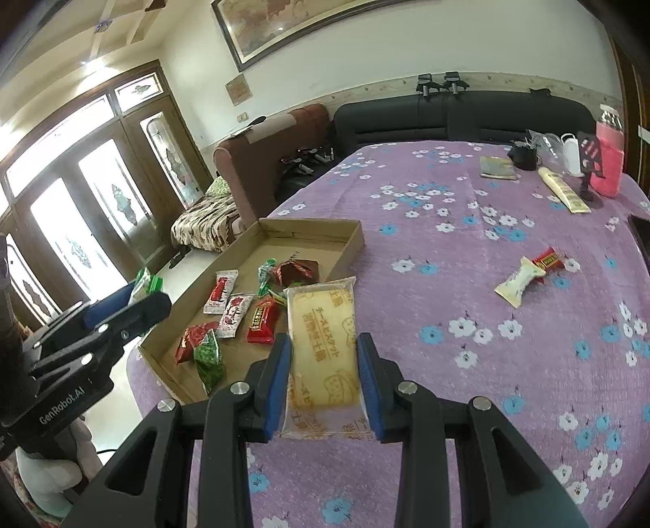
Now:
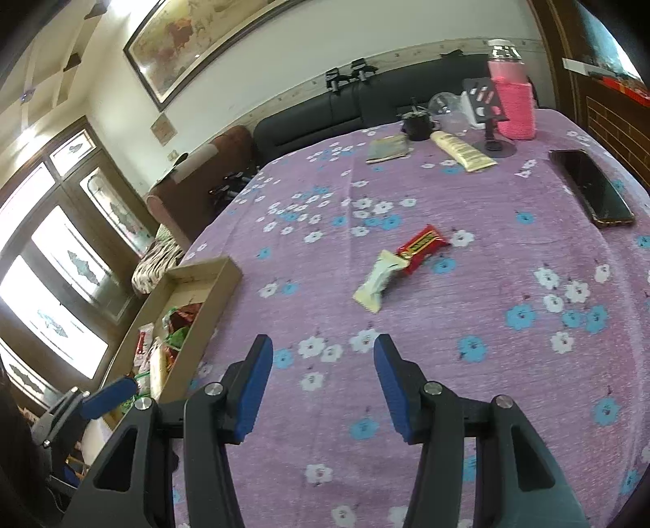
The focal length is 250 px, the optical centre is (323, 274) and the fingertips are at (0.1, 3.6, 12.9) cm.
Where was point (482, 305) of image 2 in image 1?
[587, 320]
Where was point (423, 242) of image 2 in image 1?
[551, 259]
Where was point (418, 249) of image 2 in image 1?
[548, 264]
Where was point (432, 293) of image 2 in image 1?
[555, 302]
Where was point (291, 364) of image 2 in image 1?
[442, 341]
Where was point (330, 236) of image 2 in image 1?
[463, 232]
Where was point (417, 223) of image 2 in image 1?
[538, 243]
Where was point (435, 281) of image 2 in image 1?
[556, 293]
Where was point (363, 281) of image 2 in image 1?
[505, 278]
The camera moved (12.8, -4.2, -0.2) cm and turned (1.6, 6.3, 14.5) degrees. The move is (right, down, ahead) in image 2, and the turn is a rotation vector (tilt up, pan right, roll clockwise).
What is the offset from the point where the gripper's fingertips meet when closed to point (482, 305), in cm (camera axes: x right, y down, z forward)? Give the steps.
Match in image 1: (587, 320)
Lens distortion: too large to triangulate
Estimated depth ≈ 17.1 cm
Right of the camera ≈ 12.8 cm
Down from the camera ≈ 2.5 cm
From the fingertips = (right, down, depth) - fingertips = (12.8, 2.5, 17.1) - (0.1, 3.6, 12.9) = (12.7, -1.1, 4.2) cm
Is that point where the fingertips would close? no
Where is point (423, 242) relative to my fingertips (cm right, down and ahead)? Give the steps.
Match in image 1: (551, 259)
Lens distortion: too large to triangulate
Estimated depth ≈ 22.7 cm
Right of the camera ≈ 9.6 cm
Down from the camera ≈ -3.2 cm
From the fingertips = (right, down, depth) - fingertips = (9.6, -3.2, 22.7) - (0.1, 3.6, 12.9) = (9.5, -6.8, 9.8) cm
Is that point where the fingertips would close? no
